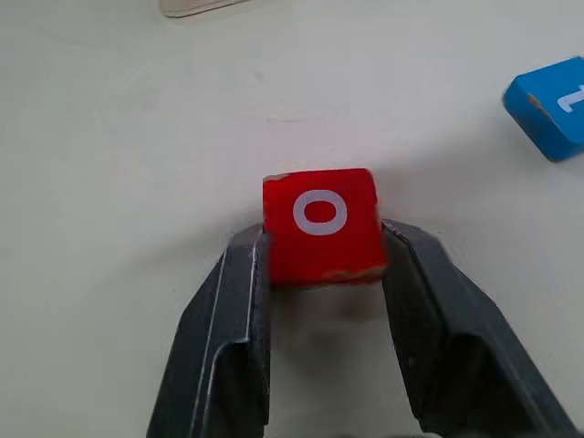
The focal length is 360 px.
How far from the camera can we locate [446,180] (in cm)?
10.7

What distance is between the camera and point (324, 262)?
88 millimetres

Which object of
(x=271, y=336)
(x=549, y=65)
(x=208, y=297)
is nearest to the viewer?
(x=208, y=297)

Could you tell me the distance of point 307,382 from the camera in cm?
8.0

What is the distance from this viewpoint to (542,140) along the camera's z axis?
11.0 cm

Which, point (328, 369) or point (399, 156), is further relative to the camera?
point (399, 156)

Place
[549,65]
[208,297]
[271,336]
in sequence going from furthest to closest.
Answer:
[549,65] → [271,336] → [208,297]

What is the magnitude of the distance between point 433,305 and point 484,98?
0.088m

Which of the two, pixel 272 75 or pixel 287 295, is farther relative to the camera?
pixel 272 75

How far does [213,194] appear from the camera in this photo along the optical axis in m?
0.109

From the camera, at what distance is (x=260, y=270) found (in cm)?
7.5

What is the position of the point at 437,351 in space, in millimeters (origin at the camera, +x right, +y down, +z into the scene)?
(26, 23, 61)

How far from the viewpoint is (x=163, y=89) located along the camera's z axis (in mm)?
126

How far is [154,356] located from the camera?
87 millimetres

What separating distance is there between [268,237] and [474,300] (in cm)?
4.8

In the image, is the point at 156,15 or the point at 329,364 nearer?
the point at 329,364

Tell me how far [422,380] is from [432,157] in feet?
0.226

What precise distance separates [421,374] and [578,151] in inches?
3.45

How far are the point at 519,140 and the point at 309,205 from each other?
0.073 meters

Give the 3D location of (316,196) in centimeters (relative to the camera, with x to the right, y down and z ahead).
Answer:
(0.8, -0.6, 9.7)

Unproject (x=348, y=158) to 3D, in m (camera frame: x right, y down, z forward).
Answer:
(0.019, -0.019, 0.114)

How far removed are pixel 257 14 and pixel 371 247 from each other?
0.109 meters

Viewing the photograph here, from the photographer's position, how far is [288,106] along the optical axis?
122 millimetres
